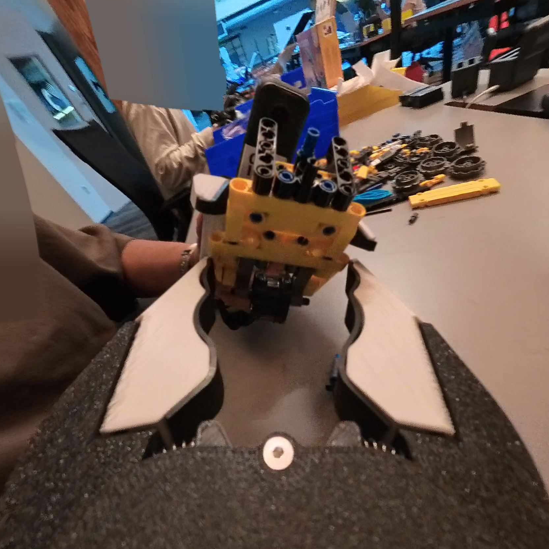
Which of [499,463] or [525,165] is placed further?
[525,165]

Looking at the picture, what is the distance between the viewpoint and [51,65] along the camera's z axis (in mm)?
3890

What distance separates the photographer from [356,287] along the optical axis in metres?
0.110

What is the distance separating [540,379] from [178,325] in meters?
0.204

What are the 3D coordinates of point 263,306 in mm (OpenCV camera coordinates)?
(-5, 18, 144)

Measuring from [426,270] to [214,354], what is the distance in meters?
0.232

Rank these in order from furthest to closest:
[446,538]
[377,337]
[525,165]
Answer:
[525,165], [377,337], [446,538]

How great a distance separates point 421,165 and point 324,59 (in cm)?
71.3

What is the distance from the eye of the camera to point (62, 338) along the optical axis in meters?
0.256

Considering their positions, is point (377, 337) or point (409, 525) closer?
point (409, 525)

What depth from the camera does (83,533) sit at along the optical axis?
4.2 centimetres

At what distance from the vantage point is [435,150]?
38.8 cm

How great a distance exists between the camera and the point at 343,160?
0.109 m

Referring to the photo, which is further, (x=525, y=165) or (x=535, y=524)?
(x=525, y=165)

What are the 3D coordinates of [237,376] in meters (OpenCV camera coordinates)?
(-0.031, 0.090, 0.231)

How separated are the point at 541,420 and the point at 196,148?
107.6cm

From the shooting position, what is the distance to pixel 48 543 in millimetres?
44

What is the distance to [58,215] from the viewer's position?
10.977ft

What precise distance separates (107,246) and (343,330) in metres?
0.301

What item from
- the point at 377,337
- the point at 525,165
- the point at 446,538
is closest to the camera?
the point at 446,538

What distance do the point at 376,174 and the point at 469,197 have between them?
151 mm

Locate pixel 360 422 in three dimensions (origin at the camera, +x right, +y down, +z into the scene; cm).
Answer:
(2.3, 4.0, 6.9)

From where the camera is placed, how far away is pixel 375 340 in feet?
0.265
